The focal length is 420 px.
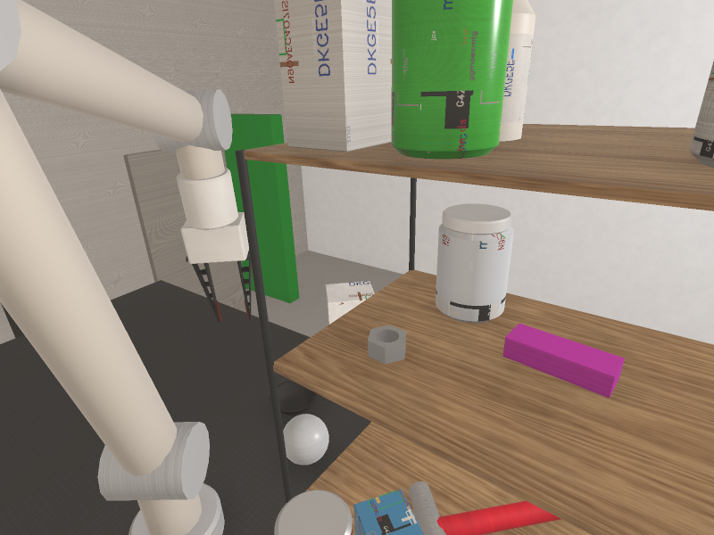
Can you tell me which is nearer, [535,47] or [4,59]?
[4,59]

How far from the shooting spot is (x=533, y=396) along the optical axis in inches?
15.06

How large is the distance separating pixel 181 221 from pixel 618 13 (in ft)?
7.724

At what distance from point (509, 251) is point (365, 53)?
0.269 meters

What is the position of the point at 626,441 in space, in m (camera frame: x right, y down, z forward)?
(0.213, 0.138, 0.332)

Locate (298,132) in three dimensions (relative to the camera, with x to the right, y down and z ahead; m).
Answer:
(-0.048, -0.112, 0.349)

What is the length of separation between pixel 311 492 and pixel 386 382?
0.141 meters

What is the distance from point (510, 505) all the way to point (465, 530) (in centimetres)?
6.4

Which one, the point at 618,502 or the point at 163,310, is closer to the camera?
the point at 618,502

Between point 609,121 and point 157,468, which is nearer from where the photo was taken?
point 157,468

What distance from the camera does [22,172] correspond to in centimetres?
24.7

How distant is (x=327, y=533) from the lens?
15.29 inches

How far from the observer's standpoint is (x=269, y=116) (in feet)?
8.079

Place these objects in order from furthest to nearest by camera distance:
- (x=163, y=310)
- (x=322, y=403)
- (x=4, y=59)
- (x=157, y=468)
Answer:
(x=163, y=310), (x=322, y=403), (x=157, y=468), (x=4, y=59)

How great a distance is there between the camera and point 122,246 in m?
2.511

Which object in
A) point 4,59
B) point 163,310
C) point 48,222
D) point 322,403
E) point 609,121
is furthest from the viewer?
point 609,121

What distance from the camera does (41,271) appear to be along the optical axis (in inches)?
10.63

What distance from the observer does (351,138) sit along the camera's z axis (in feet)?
1.067

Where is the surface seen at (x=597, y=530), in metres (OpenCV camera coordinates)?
(0.153, 0.168, 0.269)

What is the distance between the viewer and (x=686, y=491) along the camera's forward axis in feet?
0.954

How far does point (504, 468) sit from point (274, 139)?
2468 mm

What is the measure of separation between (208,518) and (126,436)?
0.181 metres

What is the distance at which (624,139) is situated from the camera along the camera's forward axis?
0.340 m
